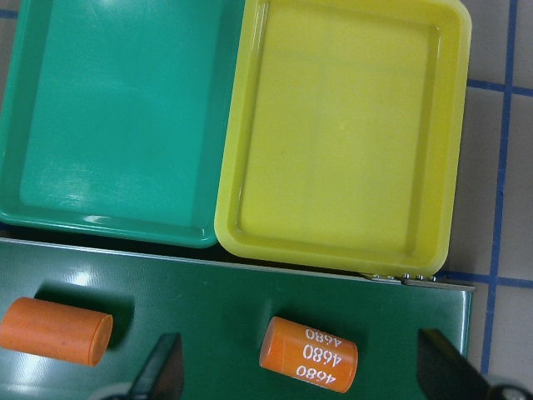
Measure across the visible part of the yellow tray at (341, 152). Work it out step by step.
Real size ≈ 25.8 cm
Opposite edges: (230, 116), (459, 141)
Size in the image = √((459 − 230)² + (141 − 116)²) = 230 px
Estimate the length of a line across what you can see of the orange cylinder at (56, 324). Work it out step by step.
Real size ≈ 4.5 cm
Opposite edges: (50, 356), (60, 304)
Size in the image = √((60 − 50)² + (356 − 304)²) = 53 px
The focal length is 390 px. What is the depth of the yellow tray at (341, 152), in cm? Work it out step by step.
Depth = focal length × real size / size in the image = 390 × 25.8 / 230 = 43.7 cm
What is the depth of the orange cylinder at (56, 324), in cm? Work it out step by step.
Depth = focal length × real size / size in the image = 390 × 4.5 / 53 = 33.1 cm
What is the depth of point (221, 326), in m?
0.373
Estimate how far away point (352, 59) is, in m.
0.460
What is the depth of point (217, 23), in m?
0.450
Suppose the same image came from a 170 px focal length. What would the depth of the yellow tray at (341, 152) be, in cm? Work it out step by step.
Depth = focal length × real size / size in the image = 170 × 25.8 / 230 = 19.1 cm
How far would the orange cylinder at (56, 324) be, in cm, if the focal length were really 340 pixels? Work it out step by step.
Depth = focal length × real size / size in the image = 340 × 4.5 / 53 = 28.9 cm
